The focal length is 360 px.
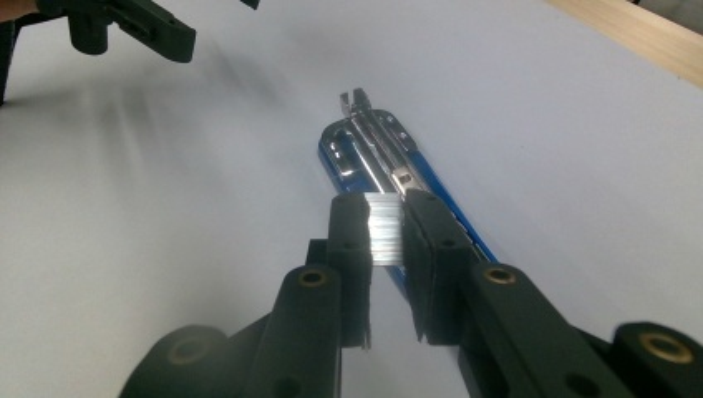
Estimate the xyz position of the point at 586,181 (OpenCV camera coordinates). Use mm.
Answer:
(143, -10, 217)

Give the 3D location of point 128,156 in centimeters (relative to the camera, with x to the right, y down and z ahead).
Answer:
(-16.6, -3.1, 26.8)

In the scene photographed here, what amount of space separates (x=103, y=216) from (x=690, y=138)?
384 millimetres

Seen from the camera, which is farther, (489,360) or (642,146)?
(642,146)

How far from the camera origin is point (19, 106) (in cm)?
32.0

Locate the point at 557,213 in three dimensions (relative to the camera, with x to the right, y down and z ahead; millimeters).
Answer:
(119, 8, 207)

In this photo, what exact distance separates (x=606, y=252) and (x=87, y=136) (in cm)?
36.9

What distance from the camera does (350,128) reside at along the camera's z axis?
0.736 feet

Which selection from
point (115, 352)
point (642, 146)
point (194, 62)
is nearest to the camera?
point (115, 352)

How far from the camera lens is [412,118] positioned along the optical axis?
264mm

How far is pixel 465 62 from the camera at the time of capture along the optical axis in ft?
0.976

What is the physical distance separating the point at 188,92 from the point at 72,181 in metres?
0.112

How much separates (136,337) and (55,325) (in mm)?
50

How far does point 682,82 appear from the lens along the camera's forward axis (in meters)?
0.260

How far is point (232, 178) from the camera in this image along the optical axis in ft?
0.803

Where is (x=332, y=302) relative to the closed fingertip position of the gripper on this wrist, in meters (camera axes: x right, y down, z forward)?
(-0.012, 0.012, -0.049)

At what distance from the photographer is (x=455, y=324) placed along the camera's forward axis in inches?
3.04

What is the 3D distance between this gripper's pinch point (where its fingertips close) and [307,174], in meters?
0.135

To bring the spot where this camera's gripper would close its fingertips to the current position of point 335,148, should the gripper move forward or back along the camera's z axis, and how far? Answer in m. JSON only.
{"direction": "forward", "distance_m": 0.116}

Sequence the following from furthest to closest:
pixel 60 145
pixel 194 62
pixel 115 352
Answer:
pixel 194 62
pixel 60 145
pixel 115 352

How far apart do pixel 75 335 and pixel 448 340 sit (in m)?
0.205

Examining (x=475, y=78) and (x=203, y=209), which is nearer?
(x=203, y=209)

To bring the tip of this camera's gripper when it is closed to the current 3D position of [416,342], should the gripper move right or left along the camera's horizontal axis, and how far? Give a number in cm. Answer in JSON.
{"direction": "right", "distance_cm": 2.3}

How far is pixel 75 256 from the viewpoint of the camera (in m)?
0.219

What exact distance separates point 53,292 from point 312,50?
0.865 feet

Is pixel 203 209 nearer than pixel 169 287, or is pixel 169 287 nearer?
pixel 169 287

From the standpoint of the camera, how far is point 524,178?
223 mm
